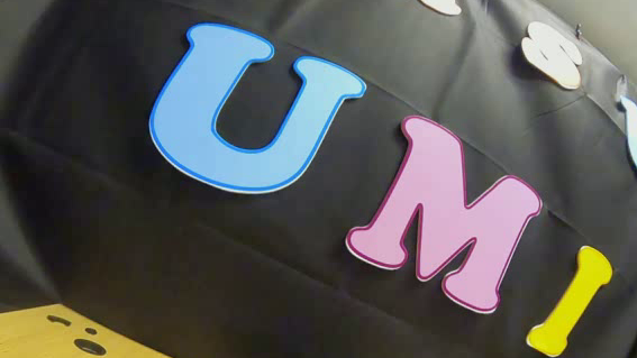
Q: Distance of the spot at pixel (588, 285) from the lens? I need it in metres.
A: 0.621 m
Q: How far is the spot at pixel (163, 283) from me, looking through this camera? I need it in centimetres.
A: 52.7 cm
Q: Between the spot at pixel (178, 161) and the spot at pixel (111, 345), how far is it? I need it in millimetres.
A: 369 mm
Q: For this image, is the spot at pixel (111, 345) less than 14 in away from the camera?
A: No
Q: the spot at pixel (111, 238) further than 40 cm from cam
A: Yes
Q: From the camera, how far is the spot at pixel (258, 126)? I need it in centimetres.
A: 60.4 cm
